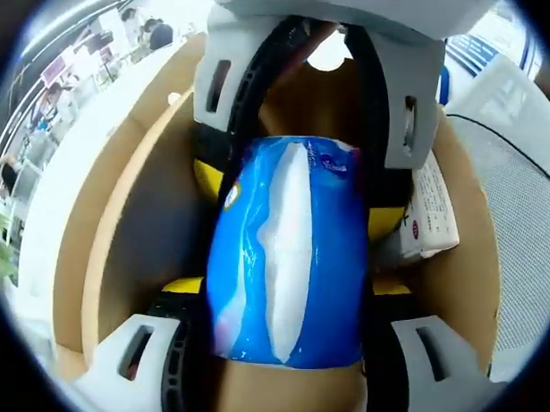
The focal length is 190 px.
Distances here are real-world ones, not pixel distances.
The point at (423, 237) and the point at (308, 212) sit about 0.059 m from each other.
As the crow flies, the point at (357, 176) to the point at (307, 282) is 0.063 m.
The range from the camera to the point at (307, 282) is 0.074 m.
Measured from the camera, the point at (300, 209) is 0.086 m away.
